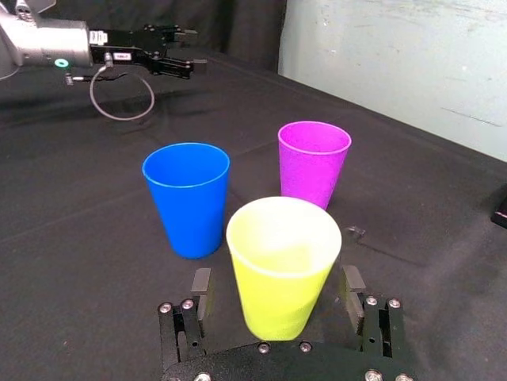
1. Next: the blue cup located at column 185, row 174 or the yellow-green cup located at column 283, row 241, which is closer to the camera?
The yellow-green cup
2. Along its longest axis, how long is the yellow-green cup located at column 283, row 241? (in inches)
3.4 inches
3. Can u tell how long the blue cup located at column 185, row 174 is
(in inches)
3.7 inches
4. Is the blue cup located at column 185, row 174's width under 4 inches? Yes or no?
Yes
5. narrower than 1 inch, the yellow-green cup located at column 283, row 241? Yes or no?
No
